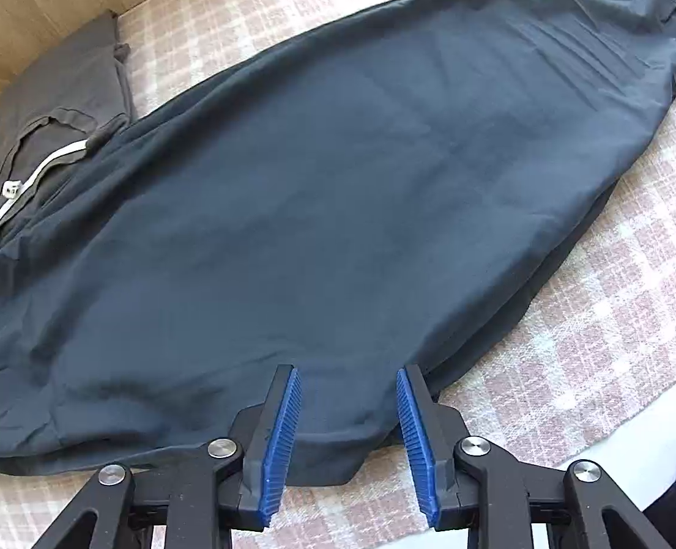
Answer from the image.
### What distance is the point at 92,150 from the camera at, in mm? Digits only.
242

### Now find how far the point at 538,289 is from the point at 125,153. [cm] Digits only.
28.8

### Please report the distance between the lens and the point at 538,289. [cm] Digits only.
19.3

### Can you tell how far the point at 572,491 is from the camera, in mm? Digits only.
57

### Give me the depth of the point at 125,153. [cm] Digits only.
23.4

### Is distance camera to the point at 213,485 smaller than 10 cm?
Yes.

